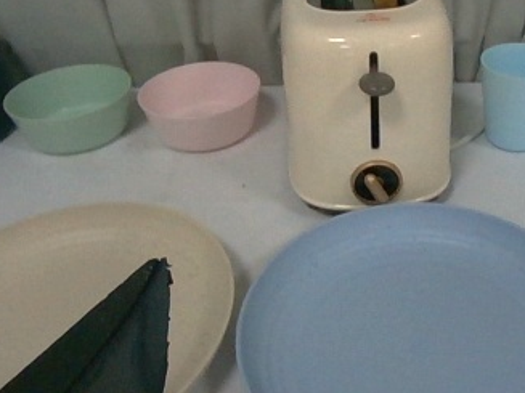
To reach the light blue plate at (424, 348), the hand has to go right.
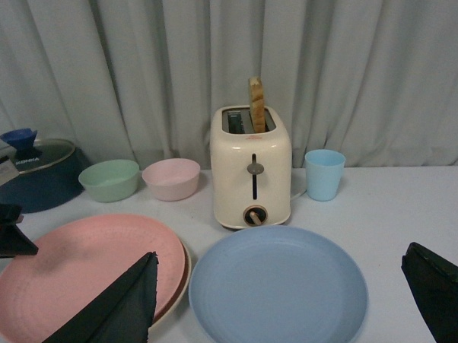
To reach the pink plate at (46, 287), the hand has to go left.
